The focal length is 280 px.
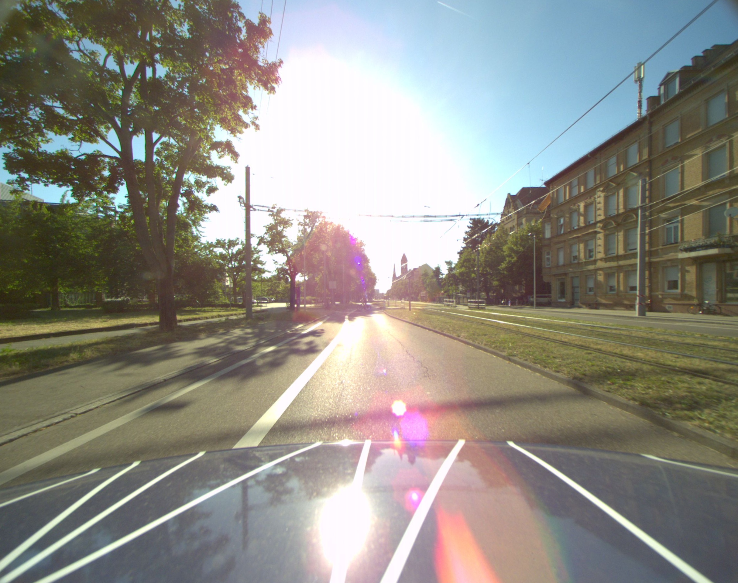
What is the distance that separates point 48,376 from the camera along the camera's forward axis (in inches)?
234

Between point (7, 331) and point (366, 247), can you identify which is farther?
point (366, 247)

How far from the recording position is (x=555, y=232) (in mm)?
34662

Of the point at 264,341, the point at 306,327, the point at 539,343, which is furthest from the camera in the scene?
the point at 306,327

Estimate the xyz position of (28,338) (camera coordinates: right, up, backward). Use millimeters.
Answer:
(-11860, -1651, -9551)

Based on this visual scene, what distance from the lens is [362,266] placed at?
69792mm

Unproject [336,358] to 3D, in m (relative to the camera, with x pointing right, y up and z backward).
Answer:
(-0.91, -1.91, -7.71)

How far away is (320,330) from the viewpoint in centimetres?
1465

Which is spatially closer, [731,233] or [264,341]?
[264,341]

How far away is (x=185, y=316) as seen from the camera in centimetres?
1993

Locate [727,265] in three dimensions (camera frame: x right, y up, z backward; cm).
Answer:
(2330, 163, -1811)

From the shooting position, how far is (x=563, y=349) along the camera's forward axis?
755 centimetres

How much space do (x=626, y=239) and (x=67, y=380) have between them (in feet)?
117

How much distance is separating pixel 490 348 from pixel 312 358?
5.17 meters

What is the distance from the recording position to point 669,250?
2132 cm

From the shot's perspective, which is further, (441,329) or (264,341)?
(441,329)

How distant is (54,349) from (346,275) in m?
58.5

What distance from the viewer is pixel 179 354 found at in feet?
27.7

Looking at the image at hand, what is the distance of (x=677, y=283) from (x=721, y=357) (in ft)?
67.3

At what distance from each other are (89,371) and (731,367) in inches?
552

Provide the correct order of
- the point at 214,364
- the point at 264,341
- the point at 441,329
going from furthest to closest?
the point at 441,329 → the point at 264,341 → the point at 214,364

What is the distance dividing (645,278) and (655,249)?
4.72 m

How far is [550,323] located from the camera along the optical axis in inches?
573
